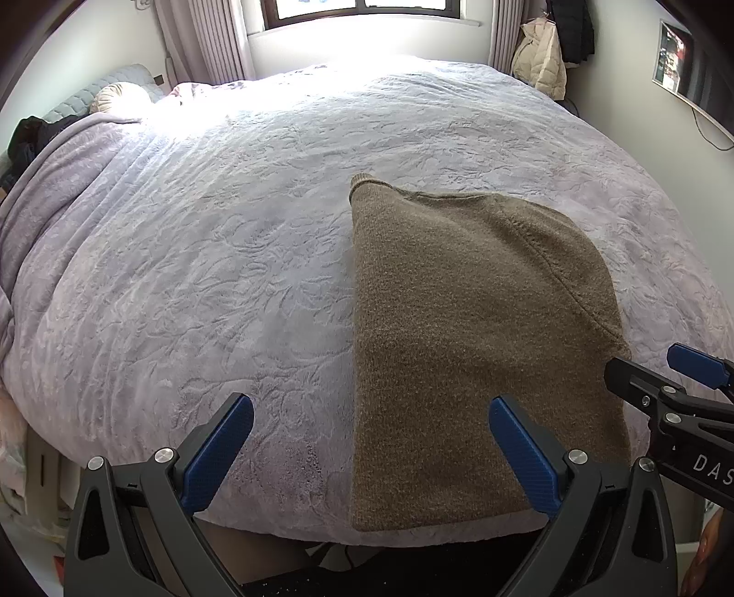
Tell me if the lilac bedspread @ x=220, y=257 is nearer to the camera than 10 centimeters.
No

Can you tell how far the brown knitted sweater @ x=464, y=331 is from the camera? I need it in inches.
5.9

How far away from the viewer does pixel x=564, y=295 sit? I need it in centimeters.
15.7

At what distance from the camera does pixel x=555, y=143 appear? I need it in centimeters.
39.1

